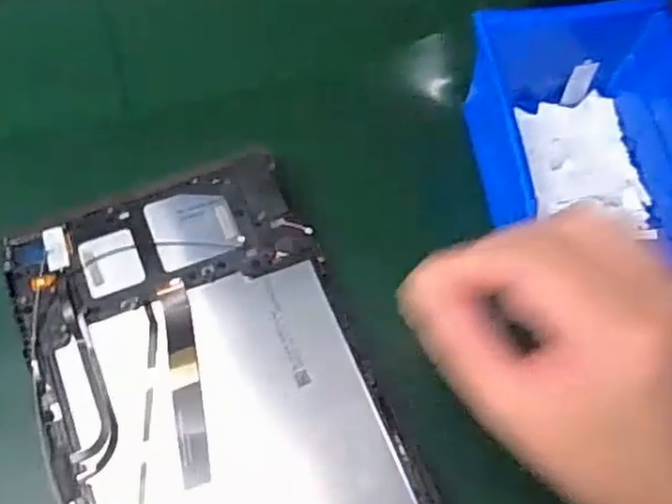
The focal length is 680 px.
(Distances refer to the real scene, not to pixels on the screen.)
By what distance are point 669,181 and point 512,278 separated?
0.194 metres

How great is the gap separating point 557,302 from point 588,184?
0.630 feet

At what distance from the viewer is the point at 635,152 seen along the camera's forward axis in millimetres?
397

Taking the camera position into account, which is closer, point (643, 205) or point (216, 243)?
point (216, 243)

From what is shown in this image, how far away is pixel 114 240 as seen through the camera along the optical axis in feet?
1.113

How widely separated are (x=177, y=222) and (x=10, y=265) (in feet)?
0.278

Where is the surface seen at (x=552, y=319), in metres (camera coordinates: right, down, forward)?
(0.068, 0.022, 0.215)

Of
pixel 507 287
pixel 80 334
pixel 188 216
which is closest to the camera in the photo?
pixel 507 287

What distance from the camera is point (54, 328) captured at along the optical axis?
31.4 cm

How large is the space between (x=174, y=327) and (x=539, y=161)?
0.223 m

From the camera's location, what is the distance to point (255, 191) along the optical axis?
35.3 centimetres

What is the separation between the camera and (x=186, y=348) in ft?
1.037

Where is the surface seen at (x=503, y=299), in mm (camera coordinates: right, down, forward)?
(54, 16, 223)

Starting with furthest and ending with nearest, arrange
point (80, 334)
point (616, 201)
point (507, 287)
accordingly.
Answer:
point (616, 201) → point (80, 334) → point (507, 287)

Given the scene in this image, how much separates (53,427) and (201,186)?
14.1 cm

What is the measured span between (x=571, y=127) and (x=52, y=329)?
1.003ft

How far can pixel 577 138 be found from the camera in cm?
39.9

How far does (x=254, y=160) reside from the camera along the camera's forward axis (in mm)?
362

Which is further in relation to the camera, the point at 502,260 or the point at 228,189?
the point at 228,189

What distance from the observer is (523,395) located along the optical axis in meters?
0.226

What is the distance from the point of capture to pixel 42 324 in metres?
0.315

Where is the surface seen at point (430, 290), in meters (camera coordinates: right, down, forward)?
(0.033, 0.014, 0.237)
